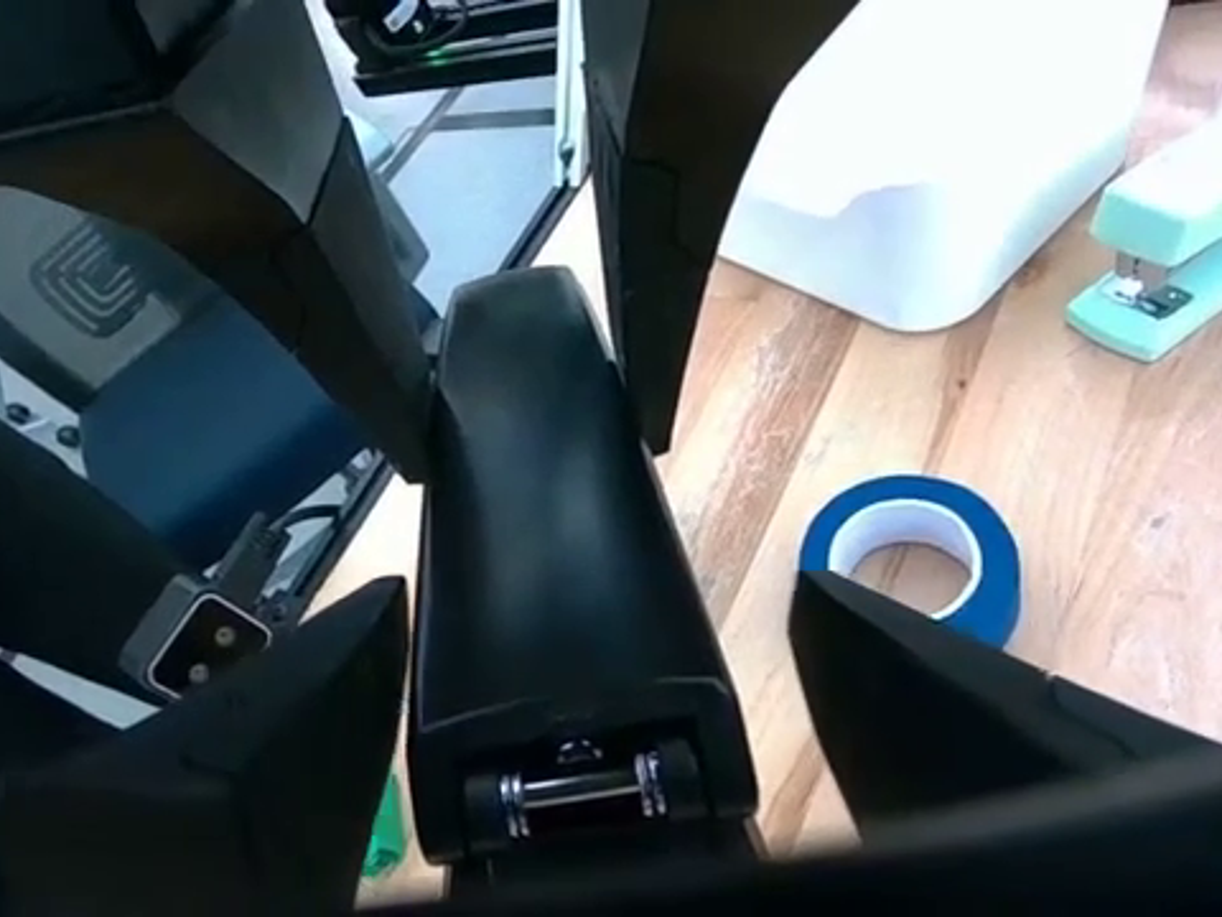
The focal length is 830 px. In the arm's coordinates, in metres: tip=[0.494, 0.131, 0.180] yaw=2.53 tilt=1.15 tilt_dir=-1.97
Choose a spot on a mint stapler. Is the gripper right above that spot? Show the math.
Mint stapler: at (1213, 212)
Spot straight below the gripper: (598, 604)
Error right in the image ≈ 0.153 m
Error up in the image ≈ 0.148 m
Image right, in the arm's axes = (cos(yaw), sin(yaw)) = (cos(2.53), sin(2.53)) = (-0.819, 0.574)
Image up, in the arm's axes = (-sin(yaw), cos(yaw)) = (-0.574, -0.819)
Move = error right · image right + error up · image up = 0.153 · (-0.819, 0.574) + 0.148 · (-0.574, -0.819) = (-0.210, -0.033) m
Target = tip + move = (0.494, 0.131) + (-0.210, -0.033) = (0.284, 0.098) m
Length of the move = √((-0.210)² + (-0.033)²) = 0.213 m
Lined up (within 0.02 m)? 0.213 ≥ 0.02, so no
